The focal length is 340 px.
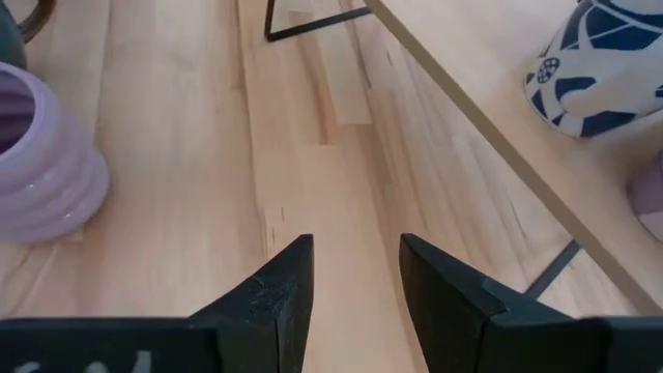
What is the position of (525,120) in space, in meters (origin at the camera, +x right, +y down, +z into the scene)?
(0.132, -0.046, 0.224)

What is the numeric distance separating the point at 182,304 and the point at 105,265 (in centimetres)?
6.7

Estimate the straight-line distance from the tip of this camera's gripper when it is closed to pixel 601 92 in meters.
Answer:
0.179

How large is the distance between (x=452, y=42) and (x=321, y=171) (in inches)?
6.43

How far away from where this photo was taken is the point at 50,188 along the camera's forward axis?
20.9 centimetres

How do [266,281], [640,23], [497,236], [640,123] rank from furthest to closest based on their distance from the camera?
[497,236] → [640,123] → [640,23] → [266,281]

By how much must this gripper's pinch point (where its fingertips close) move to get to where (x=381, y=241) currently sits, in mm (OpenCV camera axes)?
(39, 32, 213)

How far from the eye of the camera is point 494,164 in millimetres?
399

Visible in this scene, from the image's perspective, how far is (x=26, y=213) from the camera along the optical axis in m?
0.211

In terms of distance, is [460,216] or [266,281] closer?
[266,281]

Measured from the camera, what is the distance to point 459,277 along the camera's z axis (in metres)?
0.075

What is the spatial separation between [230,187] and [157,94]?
0.407ft

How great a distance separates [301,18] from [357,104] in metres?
0.144

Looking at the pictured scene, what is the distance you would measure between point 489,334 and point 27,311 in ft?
0.995

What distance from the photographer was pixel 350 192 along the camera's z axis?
0.337m

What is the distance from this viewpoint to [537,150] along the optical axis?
0.214m

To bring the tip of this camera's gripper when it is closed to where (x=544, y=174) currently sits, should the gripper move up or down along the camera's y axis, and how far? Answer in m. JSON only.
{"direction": "up", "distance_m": 0.028}

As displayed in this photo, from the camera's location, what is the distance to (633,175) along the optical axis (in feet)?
0.727

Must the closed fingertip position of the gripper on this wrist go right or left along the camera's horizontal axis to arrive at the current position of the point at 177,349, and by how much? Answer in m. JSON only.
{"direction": "left", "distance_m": 0.026}

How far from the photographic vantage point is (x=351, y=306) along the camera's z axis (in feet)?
0.952

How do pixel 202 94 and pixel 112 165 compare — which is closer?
pixel 112 165

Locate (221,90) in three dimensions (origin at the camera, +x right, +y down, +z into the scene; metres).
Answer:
(-0.114, -0.104, 0.352)

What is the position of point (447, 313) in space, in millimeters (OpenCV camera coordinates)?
(26, 28, 74)

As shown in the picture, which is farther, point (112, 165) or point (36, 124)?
point (112, 165)

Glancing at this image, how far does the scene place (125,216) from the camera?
0.907 feet

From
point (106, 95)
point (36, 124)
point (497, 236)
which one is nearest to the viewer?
point (36, 124)

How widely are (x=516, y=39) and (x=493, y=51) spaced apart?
3.2 centimetres
